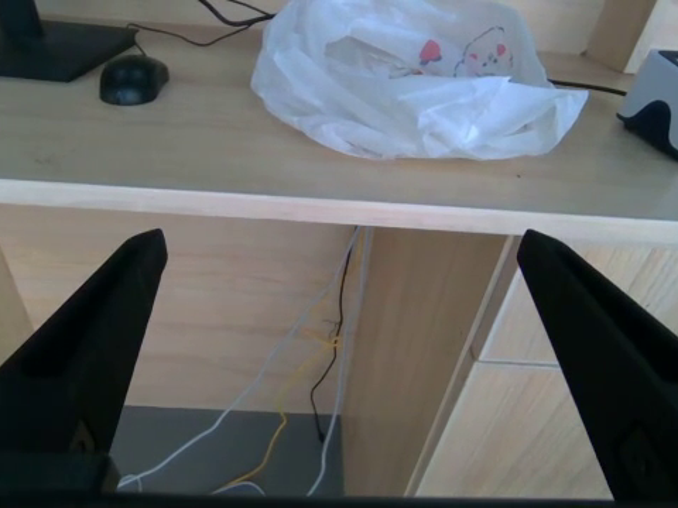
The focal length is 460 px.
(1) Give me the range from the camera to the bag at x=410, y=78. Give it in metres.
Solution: Around 0.275 metres.
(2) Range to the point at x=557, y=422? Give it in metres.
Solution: It's about 0.433 metres away.
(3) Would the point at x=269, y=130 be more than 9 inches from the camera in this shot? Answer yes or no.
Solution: yes
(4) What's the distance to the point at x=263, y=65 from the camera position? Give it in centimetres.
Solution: Maybe 37.8 centimetres.
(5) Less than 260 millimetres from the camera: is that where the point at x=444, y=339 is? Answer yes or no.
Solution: no
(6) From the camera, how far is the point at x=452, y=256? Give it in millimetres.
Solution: The depth is 434 millimetres.
